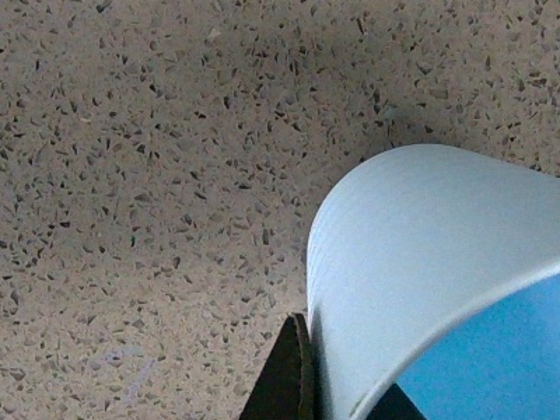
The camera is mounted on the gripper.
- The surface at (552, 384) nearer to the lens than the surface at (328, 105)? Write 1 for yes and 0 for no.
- 1
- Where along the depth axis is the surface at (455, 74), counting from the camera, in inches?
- 6.2 inches.
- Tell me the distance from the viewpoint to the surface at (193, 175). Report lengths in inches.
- 6.0 inches.
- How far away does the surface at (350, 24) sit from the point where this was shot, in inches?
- 6.1 inches.
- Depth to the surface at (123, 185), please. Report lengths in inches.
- 5.9 inches.
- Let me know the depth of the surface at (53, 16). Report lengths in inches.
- 5.7 inches.
